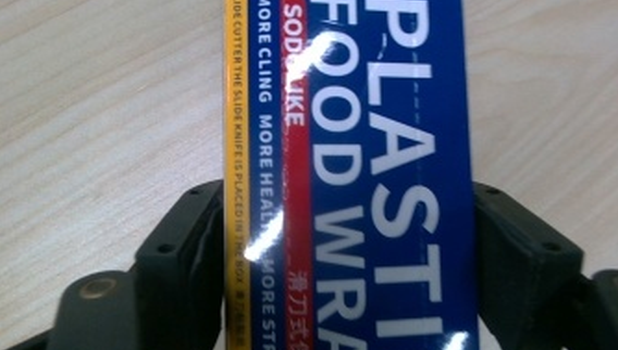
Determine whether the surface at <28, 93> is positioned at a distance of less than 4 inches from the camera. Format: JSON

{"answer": false}

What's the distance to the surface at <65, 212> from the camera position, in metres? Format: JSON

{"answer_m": 0.123}

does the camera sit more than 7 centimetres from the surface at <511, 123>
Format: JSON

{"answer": true}

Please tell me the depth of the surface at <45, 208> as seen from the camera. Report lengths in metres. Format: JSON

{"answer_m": 0.122}

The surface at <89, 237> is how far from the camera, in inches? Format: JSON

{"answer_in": 4.8}

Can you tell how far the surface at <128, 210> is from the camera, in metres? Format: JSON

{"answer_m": 0.125}

